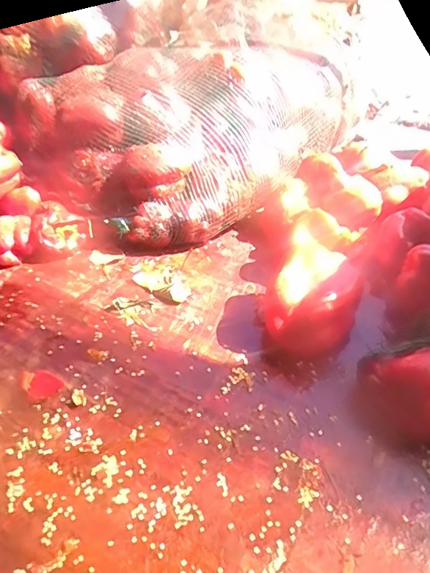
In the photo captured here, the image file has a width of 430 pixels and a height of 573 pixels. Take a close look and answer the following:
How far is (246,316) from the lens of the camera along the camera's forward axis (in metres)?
0.54

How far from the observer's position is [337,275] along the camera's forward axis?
47.5 centimetres

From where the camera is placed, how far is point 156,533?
348 mm

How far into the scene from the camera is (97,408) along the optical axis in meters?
0.44

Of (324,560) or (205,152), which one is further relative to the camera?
(205,152)

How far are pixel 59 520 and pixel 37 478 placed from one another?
0.04 metres

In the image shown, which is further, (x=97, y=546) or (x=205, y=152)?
(x=205, y=152)

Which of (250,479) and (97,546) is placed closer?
(97,546)

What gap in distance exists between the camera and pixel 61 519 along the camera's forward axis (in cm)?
35.6

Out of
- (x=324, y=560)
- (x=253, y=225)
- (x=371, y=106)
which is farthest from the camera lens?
(x=371, y=106)

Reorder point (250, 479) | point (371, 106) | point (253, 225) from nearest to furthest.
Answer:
point (250, 479) → point (253, 225) → point (371, 106)

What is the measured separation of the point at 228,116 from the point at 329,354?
37.1 cm

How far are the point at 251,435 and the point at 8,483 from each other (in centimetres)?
22.2

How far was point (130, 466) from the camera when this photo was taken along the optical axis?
1.277ft

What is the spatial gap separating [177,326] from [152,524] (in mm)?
226

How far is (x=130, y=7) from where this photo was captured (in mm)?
688

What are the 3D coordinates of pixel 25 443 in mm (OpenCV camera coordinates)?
(-180, 150, 407)

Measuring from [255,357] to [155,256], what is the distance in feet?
0.77

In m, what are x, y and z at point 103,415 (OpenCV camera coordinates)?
(-0.112, 0.130, 0.432)

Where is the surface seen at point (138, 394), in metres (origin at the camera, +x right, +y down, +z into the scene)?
(-0.081, 0.114, 0.450)

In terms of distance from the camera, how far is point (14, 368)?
472 mm

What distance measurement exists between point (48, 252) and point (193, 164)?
9.66 inches

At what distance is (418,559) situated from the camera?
0.33 metres
